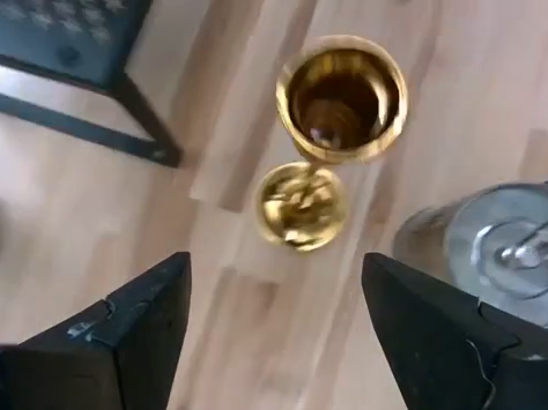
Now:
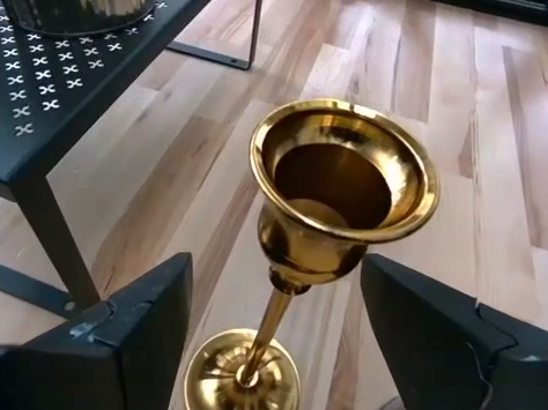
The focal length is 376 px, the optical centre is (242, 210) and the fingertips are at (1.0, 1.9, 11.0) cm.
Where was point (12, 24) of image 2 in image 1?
out of view
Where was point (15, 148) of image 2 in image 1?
[100, 53]
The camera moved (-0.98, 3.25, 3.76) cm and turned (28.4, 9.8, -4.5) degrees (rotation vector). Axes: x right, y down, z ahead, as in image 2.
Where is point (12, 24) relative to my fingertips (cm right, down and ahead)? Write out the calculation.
Match in image 1: out of view, so can't triangulate
Depth ≈ 18.8 cm
Right of the camera ≈ -11.7 cm
Down from the camera ≈ -9.4 cm
From the fingertips = (right, down, depth) − fingertips = (-11.7, -9.4, 18.8) − (1.0, 1.9, 11.0) = (-12.7, -11.3, 7.8) cm
If I closed now, would that point be between the fingertips? no
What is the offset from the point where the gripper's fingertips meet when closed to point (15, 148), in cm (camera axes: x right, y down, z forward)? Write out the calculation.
Match in image 1: (100, 53)
Lens distortion: small
Without the rotation = (100, 53) rotated by (-28.4, -9.8, 4.5) degrees = (42, 231)
Disparity in y = 231 − 148 = 83 px
Pixels from centre = 231 − 210 = 21 px
Depth = (focal length × move down − pixels from centre × move ahead) / disparity = (376 × 3.25 − 21 × 3.76) / 83 = (1222 − 78.96) / 83 = 1143.04 / 83 = 13.8 cm
Right of the camera = (x − centre x) × depth / focal length = (15 − 242) × 13.8 / 376 = -8.3 cm
Down from the camera = (y − centre y) × depth / focal length = (148 − 210) × 13.8 / 376 = -2.3 cm
From the fingertips = (right, down, depth) − fingertips = (-8.3, -2.3, 13.8) − (1.0, 1.9, 11.0) = (-9.3, -4.2, 2.8) cm
If I closed now, would that point be between the fingertips? no
